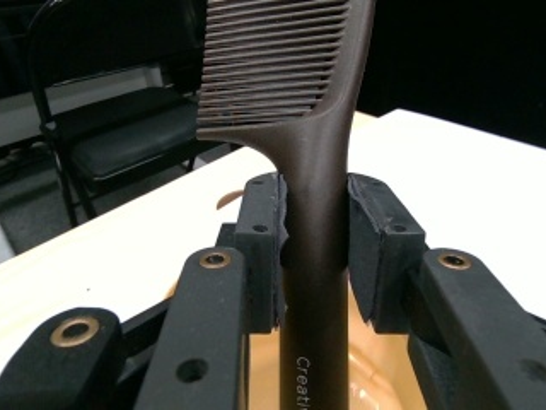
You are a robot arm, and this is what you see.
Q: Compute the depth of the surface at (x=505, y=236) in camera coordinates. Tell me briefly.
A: 26.6 cm from the camera.
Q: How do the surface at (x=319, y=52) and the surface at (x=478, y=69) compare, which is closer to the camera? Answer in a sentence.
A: The surface at (x=319, y=52) is closer.
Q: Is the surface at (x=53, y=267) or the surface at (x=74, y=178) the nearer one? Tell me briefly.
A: The surface at (x=53, y=267), by the look of it.
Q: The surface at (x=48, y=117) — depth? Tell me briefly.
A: Maybe 77.4 cm.
